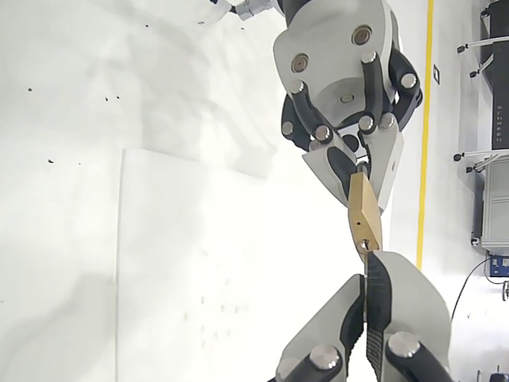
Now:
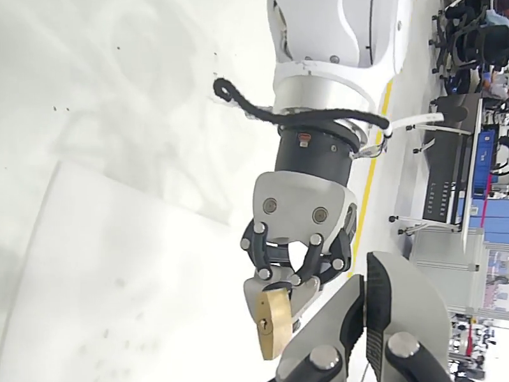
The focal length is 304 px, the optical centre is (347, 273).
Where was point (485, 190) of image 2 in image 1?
out of view
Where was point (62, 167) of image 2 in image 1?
[128, 152]
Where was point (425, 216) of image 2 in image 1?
[494, 146]
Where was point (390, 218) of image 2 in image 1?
[455, 157]
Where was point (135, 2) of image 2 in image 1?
out of view
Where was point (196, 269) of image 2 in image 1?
[267, 229]
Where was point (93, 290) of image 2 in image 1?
[181, 260]
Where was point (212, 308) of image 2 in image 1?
[288, 266]
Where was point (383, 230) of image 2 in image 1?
[449, 171]
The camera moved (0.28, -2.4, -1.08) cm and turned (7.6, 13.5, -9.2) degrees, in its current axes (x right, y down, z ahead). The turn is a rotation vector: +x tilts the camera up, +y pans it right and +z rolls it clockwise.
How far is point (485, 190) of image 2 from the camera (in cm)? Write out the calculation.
Same point in image 1: out of view, so can't triangulate
Estimated depth ≈ 286.8 cm
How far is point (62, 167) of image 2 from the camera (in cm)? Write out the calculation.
Same point in image 1: (128, 152)
Lens distortion: too large to triangulate
Estimated depth ≈ 23.5 cm
